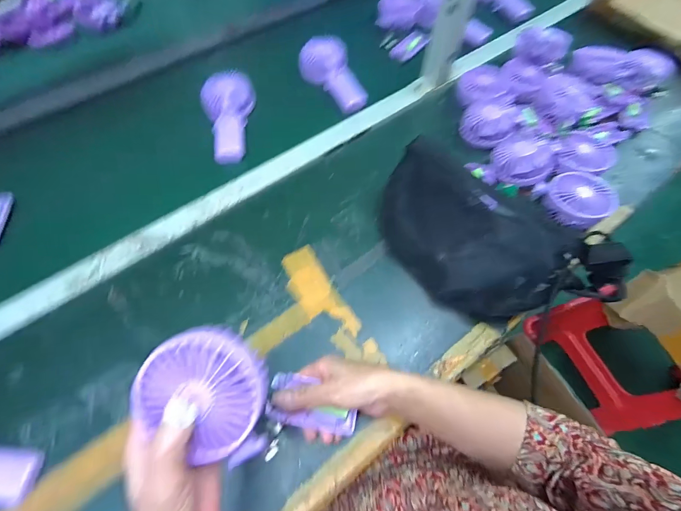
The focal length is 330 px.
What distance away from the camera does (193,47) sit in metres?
0.785

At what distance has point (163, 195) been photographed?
0.699 meters

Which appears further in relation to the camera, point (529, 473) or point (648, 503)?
point (529, 473)

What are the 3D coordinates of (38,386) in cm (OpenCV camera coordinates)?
(-37.2, 16.1, 40.0)

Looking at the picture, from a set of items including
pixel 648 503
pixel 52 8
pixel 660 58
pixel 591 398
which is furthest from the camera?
pixel 591 398

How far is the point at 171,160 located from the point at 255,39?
1.139 feet

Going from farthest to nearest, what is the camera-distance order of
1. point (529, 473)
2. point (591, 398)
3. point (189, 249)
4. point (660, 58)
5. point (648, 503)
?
point (591, 398)
point (660, 58)
point (189, 249)
point (529, 473)
point (648, 503)

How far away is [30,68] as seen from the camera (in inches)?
28.36

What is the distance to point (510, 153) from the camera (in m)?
0.523

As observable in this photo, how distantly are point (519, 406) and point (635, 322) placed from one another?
717 mm

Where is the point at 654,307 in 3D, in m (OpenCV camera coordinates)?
(0.728, 0.121, 0.757)

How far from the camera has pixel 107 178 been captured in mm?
681

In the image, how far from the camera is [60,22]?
0.765 meters

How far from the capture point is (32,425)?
382 millimetres

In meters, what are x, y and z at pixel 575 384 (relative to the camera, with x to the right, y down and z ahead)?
(0.753, 0.413, 1.046)

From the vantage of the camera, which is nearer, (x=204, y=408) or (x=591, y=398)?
(x=204, y=408)

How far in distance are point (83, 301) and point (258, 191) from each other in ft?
0.947

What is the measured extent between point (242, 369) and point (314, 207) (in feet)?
1.102

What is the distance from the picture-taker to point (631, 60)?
25.86 inches

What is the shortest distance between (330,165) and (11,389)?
0.527 m

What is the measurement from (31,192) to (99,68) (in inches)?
13.55

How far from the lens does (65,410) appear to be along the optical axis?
0.389 m

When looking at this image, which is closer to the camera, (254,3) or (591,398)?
(254,3)
